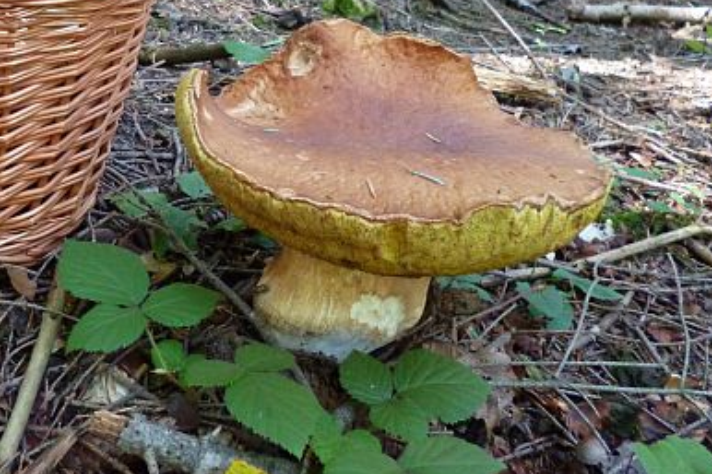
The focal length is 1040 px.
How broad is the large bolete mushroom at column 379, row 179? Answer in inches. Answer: About 10.1 inches.
